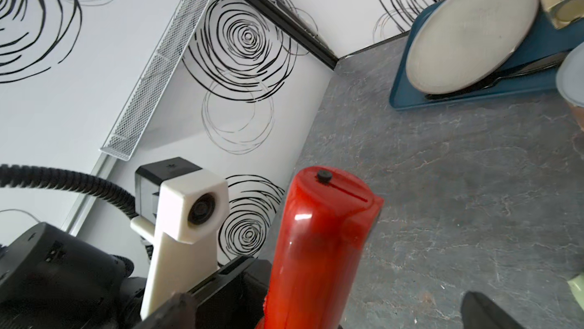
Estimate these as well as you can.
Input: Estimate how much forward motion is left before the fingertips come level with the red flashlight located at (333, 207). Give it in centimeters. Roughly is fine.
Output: 2 centimeters
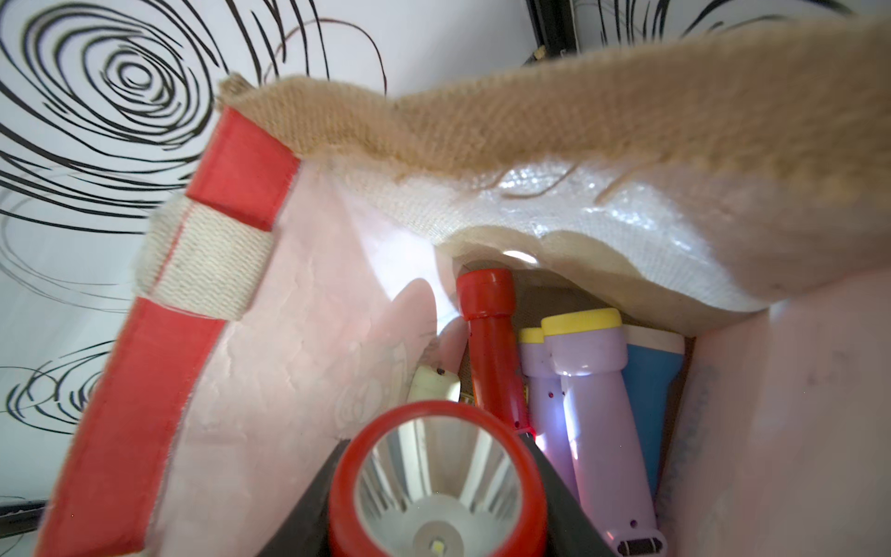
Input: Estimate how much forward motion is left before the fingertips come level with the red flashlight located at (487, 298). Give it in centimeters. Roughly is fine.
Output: 14 centimeters
